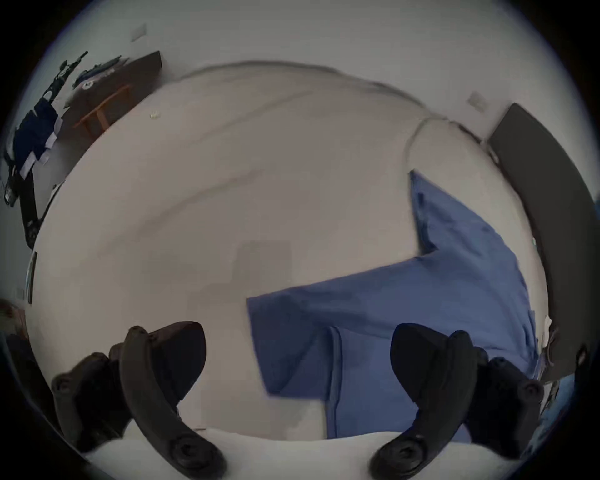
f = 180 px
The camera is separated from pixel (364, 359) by 5.0 inches.
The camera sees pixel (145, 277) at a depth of 5.4 inches.
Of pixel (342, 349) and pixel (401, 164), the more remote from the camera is pixel (401, 164).
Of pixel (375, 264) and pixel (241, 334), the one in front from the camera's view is pixel (241, 334).
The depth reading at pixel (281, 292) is 5.8 inches.
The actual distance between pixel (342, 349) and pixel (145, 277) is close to 8.1 inches.
